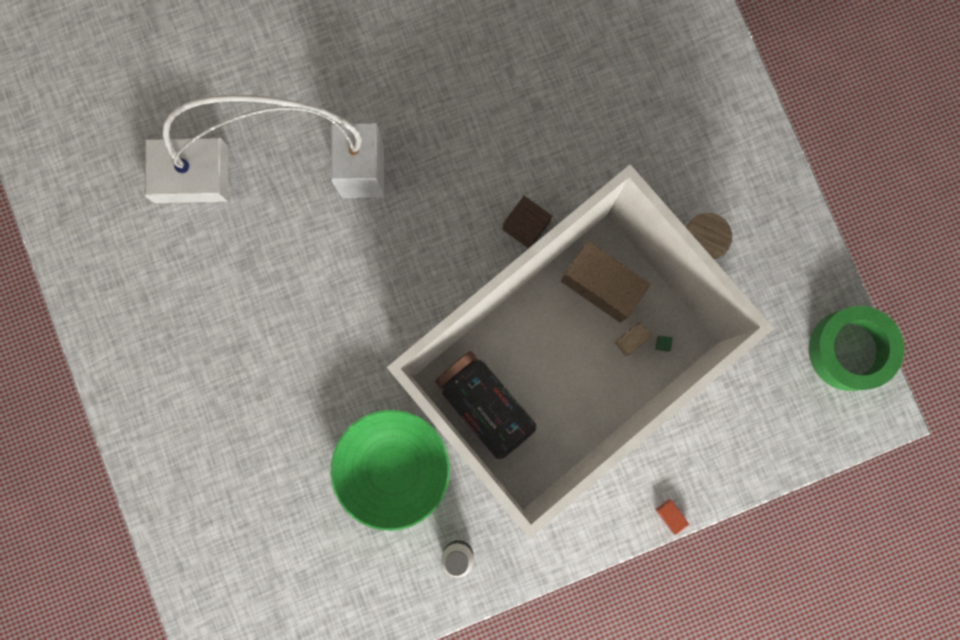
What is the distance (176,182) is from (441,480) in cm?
54.7

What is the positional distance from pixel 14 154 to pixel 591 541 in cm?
98.2

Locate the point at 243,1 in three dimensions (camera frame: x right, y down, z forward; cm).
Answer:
(-34.4, -46.3, 146.5)

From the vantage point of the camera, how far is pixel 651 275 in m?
1.42

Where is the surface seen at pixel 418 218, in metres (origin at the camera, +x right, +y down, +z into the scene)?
(-0.087, -0.144, 1.431)

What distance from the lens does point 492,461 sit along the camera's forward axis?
1.39 meters

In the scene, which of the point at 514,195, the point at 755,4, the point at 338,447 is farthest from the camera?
the point at 755,4

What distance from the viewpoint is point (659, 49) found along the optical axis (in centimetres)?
145.7

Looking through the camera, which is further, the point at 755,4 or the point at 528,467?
the point at 755,4

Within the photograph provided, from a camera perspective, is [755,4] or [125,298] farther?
[755,4]

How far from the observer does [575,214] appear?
1.21 m

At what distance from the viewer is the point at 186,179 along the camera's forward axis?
54.70 inches

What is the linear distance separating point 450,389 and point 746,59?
64.2cm

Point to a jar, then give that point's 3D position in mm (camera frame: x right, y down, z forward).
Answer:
(486,405), at (9, 113, 1328)

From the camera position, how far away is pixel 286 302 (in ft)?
4.65

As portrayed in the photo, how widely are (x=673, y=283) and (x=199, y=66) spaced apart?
744 millimetres

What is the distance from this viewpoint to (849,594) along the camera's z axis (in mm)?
1997

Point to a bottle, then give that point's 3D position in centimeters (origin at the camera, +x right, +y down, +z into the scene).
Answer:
(457, 558), at (-2.9, 30.3, 128.2)

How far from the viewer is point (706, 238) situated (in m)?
1.29
